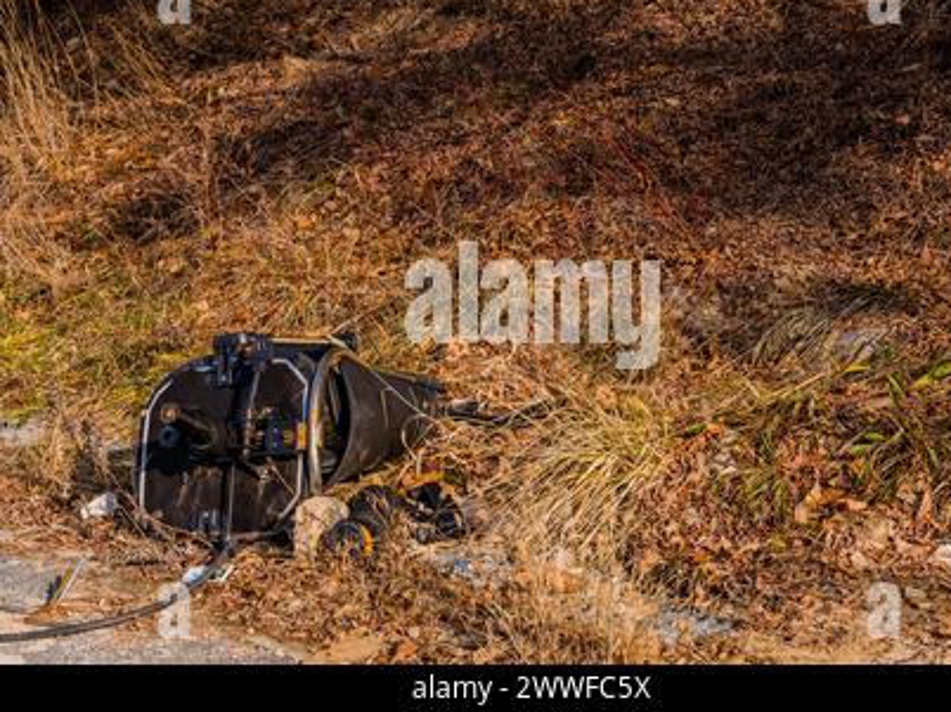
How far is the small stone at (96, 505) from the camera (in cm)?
775.0
